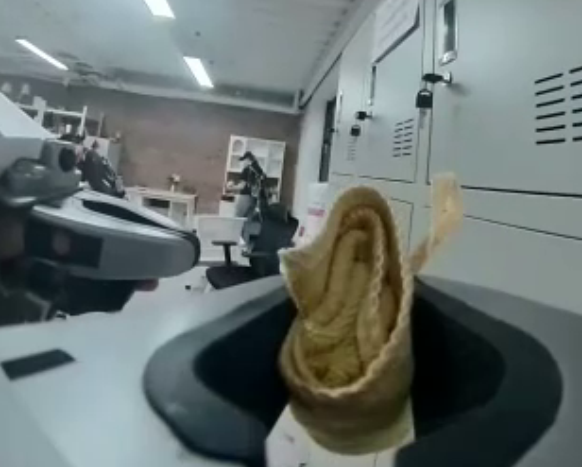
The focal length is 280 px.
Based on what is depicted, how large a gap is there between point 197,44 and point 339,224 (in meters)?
4.157

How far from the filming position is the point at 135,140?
5.114 m

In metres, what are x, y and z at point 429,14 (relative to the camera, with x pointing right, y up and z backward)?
(0.205, 0.327, -0.312)

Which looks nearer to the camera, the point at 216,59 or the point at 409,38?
the point at 409,38

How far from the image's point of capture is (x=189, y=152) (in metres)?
5.256

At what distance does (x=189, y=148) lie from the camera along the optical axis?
5233mm

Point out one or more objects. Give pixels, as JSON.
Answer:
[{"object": "bunched yellow cloth", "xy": [348, 318]}]

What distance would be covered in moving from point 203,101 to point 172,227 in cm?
544.1

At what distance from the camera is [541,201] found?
0.588ft

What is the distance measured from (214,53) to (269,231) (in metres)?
2.704

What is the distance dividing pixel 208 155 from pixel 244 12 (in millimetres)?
3259

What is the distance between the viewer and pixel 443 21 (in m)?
0.283

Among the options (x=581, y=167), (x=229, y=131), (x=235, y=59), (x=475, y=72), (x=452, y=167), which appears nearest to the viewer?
(x=581, y=167)

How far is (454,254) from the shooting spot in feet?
0.989

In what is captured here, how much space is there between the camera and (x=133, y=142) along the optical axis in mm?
5126

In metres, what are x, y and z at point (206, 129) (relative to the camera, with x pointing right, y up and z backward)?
(-1.629, 1.848, -5.139)

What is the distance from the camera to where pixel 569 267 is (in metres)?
0.158

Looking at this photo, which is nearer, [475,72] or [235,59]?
[475,72]
